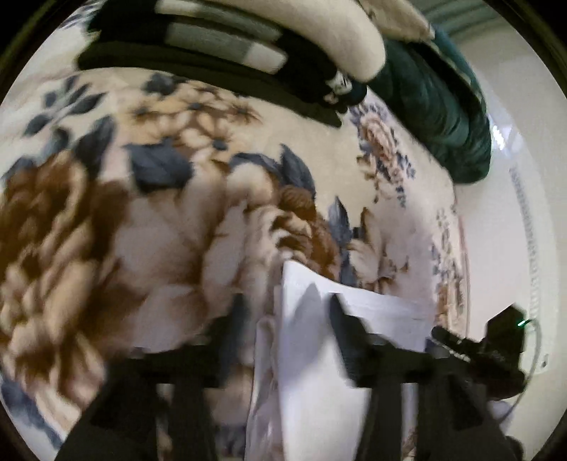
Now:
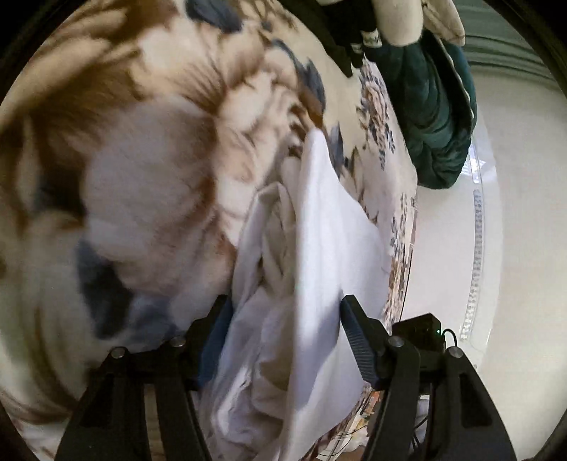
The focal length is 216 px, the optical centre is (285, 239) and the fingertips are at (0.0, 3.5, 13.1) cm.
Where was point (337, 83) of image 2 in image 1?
[325, 147]
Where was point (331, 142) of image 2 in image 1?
[331, 225]
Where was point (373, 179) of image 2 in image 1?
[395, 226]
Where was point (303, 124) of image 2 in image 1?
[291, 231]
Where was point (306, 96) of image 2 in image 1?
[287, 199]
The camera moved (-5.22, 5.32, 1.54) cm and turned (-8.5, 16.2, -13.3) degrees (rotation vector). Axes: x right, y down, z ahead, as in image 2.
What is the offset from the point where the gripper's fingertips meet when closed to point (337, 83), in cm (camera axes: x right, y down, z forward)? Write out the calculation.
Same point in image 1: (325, 147)
Lens distortion: too large to triangulate
Depth ≈ 19.9 cm
Right of the camera ≈ 6.1 cm
Down from the camera ≈ -18.2 cm
From the fingertips = (right, down, depth) - fingertips = (6.1, -18.2, 19.9) - (0.0, 3.5, 13.1) = (6.1, -21.7, 6.8) cm
Between the fingers? no
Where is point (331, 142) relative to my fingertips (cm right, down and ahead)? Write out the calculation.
Same point in image 1: (331, 225)
Lens distortion: too large to triangulate
Depth ≈ 19.0 cm
Right of the camera ≈ 4.4 cm
Down from the camera ≈ -9.3 cm
From the fingertips = (right, down, depth) - fingertips = (4.4, -9.3, 19.0) - (0.0, 3.5, 13.1) = (4.4, -12.8, 5.9) cm
Between the fingers? no
